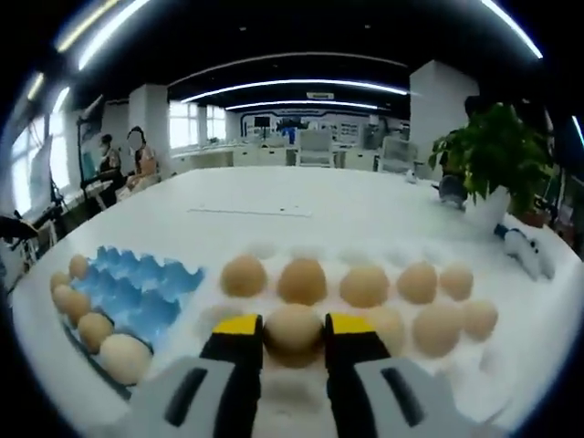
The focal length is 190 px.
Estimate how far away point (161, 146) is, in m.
3.204
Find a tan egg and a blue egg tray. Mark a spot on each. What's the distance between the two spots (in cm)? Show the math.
Tan egg: at (303, 278), depth ≈ 14.7 cm
Blue egg tray: at (140, 292), depth ≈ 13.7 cm
Gap across the image ≈ 16.2 cm
Depth gap = 14.7 - 13.7 = 1.0 cm
Total distance = sqrt(gap across the image^2 + depth gap^2) = sqrt(16.2^2 + 1.0^2) = 16.2 cm
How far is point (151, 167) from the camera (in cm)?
158.6
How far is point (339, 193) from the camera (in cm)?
50.3
